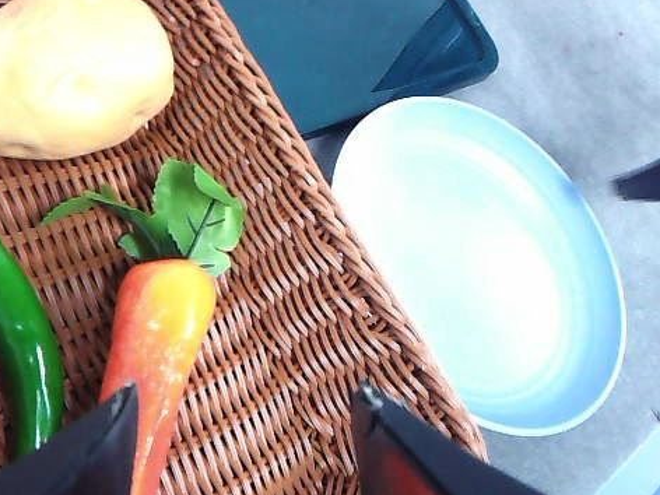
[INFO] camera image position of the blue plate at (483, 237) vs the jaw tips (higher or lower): Higher
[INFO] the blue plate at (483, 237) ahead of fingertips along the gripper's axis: 10 in
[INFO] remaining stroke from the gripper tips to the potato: 5 in
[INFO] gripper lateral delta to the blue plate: Right: 6 in
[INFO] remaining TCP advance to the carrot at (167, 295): 4 in
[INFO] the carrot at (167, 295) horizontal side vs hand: Left
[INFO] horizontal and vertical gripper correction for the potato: Left: 3 in, up: 2 in
